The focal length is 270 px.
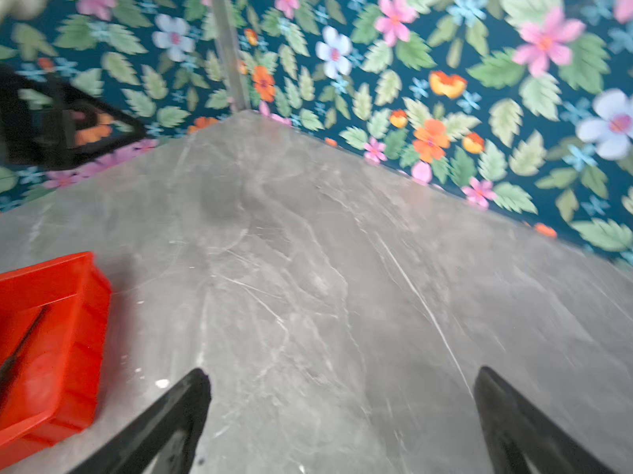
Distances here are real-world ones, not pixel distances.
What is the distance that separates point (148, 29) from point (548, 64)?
31.50 inches

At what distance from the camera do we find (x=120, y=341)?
0.354 meters

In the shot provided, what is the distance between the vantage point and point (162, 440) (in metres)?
0.080

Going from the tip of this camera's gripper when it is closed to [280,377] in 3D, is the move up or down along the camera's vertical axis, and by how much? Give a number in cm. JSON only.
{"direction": "down", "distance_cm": 10.7}

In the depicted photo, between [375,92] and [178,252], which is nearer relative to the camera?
[178,252]

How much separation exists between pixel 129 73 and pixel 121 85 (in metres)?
0.033

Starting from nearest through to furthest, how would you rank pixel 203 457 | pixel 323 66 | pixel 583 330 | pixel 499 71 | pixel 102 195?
pixel 203 457 → pixel 583 330 → pixel 499 71 → pixel 102 195 → pixel 323 66

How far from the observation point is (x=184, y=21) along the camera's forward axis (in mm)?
668

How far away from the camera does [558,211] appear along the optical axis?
1.499ft

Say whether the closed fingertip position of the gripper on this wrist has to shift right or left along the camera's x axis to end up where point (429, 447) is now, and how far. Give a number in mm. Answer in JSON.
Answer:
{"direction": "right", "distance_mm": 109}

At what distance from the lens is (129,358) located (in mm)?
340

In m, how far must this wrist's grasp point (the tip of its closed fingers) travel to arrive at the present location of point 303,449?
0.238

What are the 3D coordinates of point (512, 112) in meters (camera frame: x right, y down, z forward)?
(0.330, -0.196, 0.434)

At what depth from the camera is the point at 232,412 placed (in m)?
0.298

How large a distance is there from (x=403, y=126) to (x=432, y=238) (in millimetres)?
243

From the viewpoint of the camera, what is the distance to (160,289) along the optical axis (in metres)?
0.406

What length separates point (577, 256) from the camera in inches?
17.45

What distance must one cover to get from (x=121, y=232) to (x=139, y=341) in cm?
22.9

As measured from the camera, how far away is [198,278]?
421mm

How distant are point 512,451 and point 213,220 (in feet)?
1.677

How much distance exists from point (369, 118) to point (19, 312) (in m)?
0.676

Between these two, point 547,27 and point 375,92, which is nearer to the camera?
point 547,27

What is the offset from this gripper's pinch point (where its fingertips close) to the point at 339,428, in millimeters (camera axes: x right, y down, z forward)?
(17, 141, 192)

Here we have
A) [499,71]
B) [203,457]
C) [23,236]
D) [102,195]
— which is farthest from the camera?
[102,195]

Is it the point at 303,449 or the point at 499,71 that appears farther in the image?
the point at 499,71

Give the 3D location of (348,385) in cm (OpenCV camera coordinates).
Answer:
(3.9, 16.3, 31.5)

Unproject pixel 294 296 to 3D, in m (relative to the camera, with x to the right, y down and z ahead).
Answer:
(-0.031, 0.081, 0.397)
